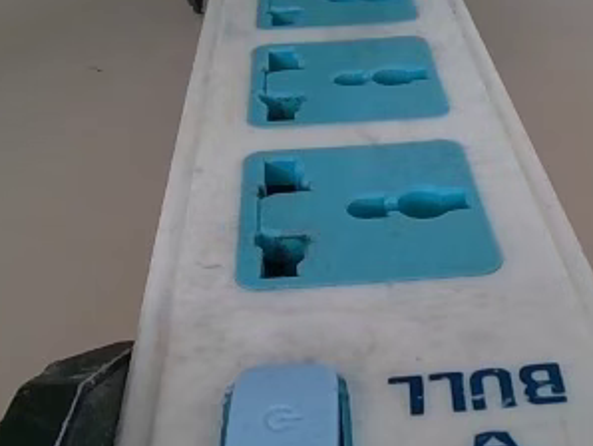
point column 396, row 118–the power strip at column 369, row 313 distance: 4.6 cm
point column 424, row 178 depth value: 11.0 cm
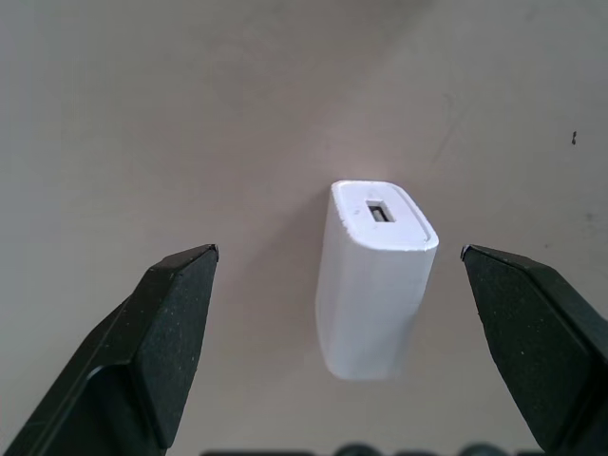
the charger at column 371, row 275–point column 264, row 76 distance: 6.5 cm
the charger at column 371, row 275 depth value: 9.3 cm
